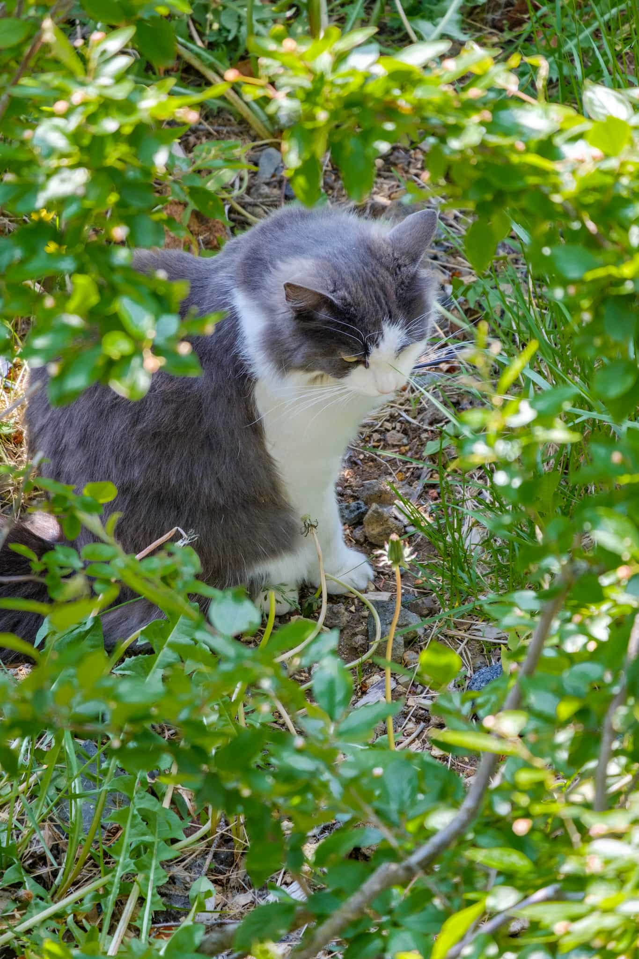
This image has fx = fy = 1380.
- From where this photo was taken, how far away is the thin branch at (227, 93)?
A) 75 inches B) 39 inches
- B)
